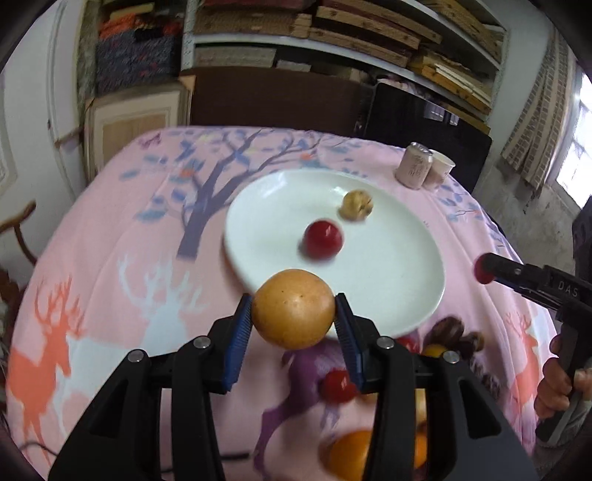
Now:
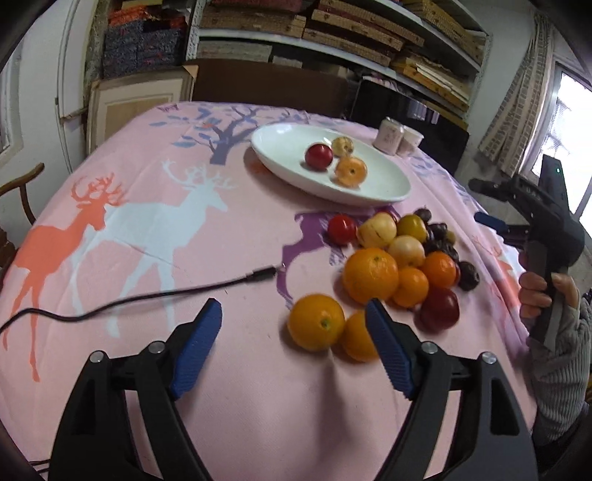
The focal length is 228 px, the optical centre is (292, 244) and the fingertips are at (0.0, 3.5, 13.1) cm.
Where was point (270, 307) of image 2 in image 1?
out of view
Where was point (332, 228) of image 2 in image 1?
[328, 384]
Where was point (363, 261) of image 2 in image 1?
[351, 463]
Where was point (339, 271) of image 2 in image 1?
[330, 438]
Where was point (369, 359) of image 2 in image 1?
out of view
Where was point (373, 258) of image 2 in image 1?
[362, 461]
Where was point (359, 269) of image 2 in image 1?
[342, 471]
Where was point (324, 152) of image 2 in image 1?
[330, 235]
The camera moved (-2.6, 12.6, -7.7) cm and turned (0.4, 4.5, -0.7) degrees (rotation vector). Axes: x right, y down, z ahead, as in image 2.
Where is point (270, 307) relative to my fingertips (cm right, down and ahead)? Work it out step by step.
In image 1: out of view, so can't triangulate
Depth by eye: about 16.2 cm
Right of the camera = (x - centre x) * depth / focal length = (270 - 292) * 16.2 / 228 = -1.6 cm
Down from the camera = (y - centre y) * depth / focal length = (307 - 244) * 16.2 / 228 = 4.5 cm
Offset = (right, down, depth) - fingertips = (-1.6, 4.5, 16.2) - (0.0, 3.5, 13.1) = (-1.6, 1.0, 3.1) cm
If I closed now, would that point be between the fingertips? no
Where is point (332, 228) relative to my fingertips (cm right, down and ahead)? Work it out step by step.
In image 1: (328, 384)
Lens distortion: too large to triangulate
Depth by eye: about 22.2 cm
Right of the camera = (x - centre x) * depth / focal length = (332 - 292) * 22.2 / 228 = 3.9 cm
Down from the camera = (y - centre y) * depth / focal length = (228 - 244) * 22.2 / 228 = -1.6 cm
Offset = (right, down, depth) - fingertips = (3.9, -1.6, 22.2) - (0.0, 3.5, 13.1) = (3.9, -5.1, 9.1) cm
If I closed now, would that point be between the fingertips? no
